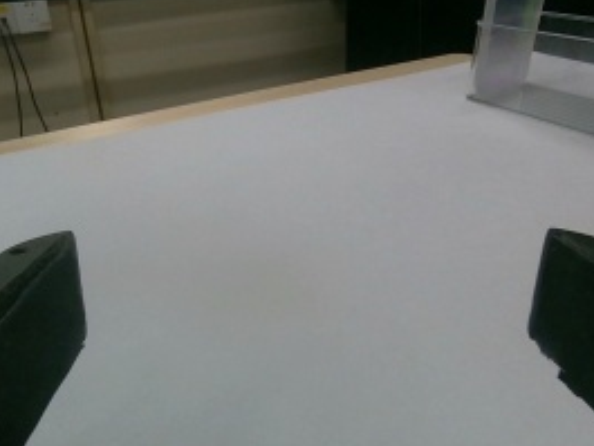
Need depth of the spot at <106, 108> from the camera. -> 146.1 cm
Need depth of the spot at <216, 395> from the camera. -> 18.7 cm
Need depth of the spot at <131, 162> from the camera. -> 35.9 cm
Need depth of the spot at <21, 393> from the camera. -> 6.8 cm
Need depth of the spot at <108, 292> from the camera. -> 23.5 cm
